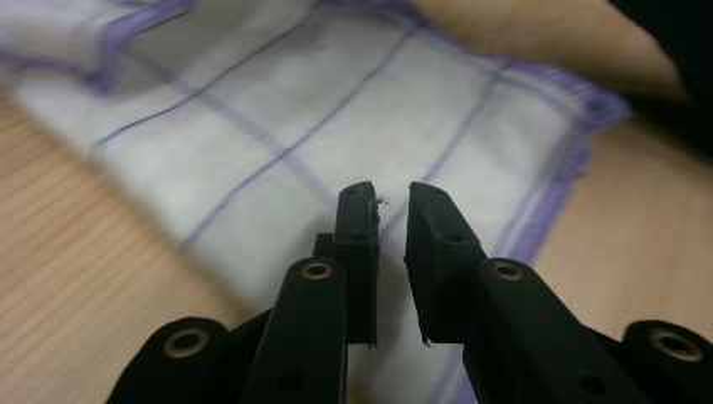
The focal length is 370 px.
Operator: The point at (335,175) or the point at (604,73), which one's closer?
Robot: It's the point at (335,175).
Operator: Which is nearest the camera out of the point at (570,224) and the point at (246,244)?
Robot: The point at (246,244) is in front.
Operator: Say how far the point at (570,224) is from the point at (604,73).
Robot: ~10.7 cm
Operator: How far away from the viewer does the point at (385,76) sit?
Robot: It's 17.0 cm away.
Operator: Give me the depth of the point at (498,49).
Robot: Roughly 19.3 cm.
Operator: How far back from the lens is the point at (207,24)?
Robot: Its depth is about 17.1 cm.
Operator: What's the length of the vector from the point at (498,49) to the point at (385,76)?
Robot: The distance is about 7.0 cm.
